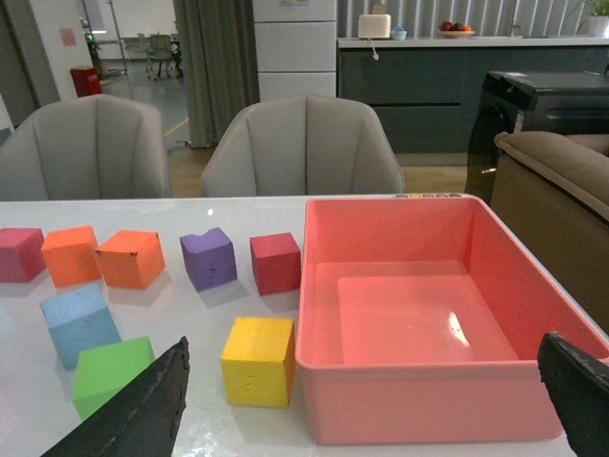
Which way, and how far, should the hand shift sideways to be centered on the blue block @ 79,320? (Unit: cm) Roughly is fine. Format: JSON Use signs: + is right. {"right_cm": -25}
What's the camera's distance to the blue block @ 79,320? (Unit: cm) Roughly is fine. Format: JSON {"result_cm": 43}
